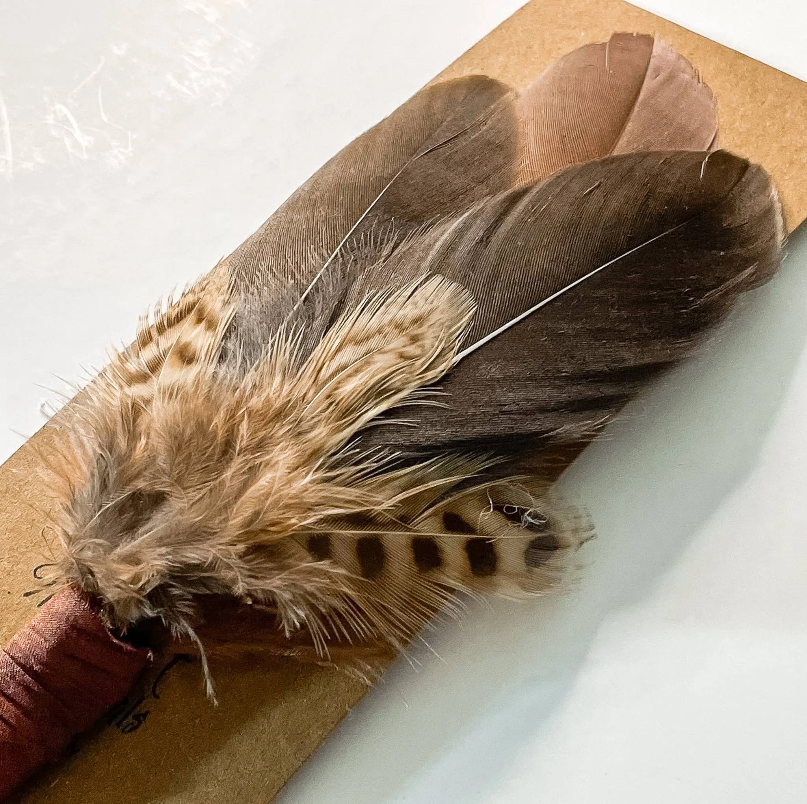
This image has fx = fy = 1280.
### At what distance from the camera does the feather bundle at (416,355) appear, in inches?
That's 8.3 inches.

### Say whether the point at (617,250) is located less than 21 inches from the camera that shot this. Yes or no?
Yes

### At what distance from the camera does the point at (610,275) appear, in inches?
Depth: 8.5 inches.

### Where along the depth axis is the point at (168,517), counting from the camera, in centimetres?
About 20.1 centimetres.

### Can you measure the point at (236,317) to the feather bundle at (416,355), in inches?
roughly 1.2 inches

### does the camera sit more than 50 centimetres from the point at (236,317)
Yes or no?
No

